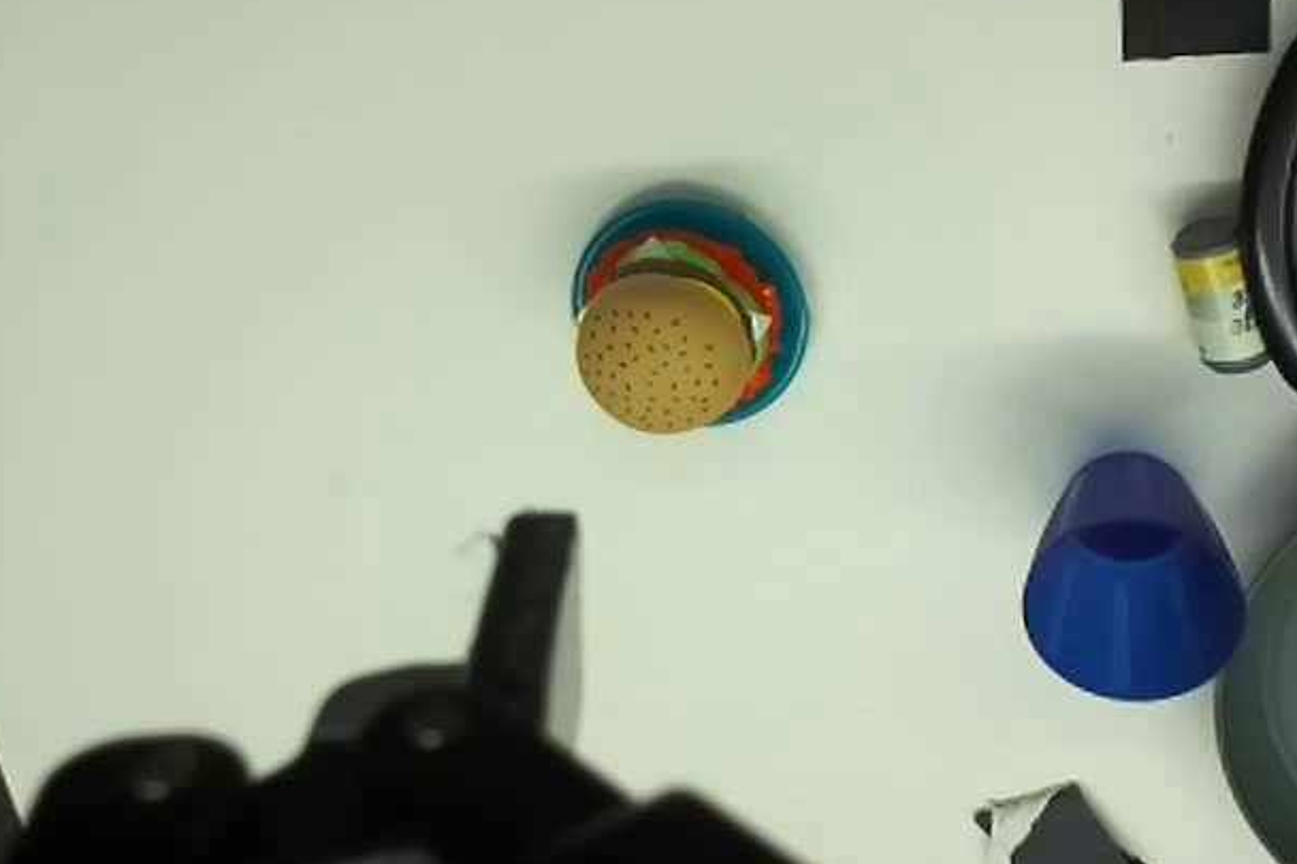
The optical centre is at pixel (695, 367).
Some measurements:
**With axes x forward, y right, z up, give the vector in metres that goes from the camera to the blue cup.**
(0.568, 0.161, -0.085)

